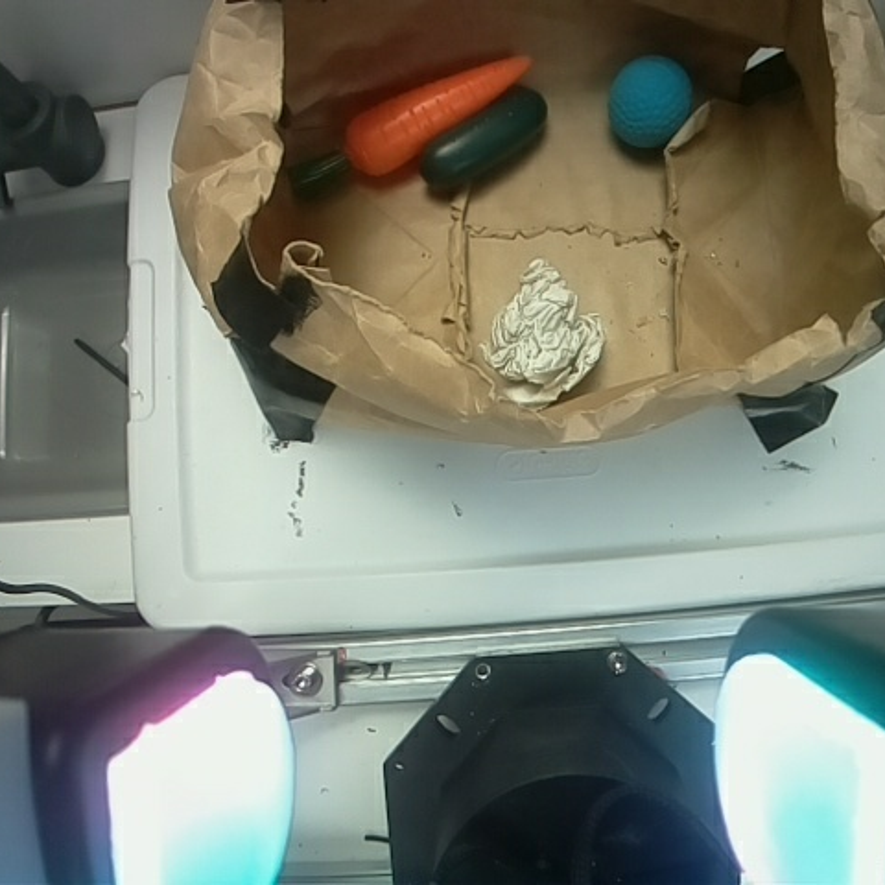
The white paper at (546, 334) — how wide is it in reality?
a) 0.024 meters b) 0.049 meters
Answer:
b
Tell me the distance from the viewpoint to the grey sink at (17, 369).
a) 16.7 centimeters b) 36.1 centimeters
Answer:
b
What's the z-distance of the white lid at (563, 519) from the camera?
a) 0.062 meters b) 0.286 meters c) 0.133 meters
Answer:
b
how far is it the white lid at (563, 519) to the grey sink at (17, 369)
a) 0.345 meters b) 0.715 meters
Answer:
a
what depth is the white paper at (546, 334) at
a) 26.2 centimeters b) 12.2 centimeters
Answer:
a
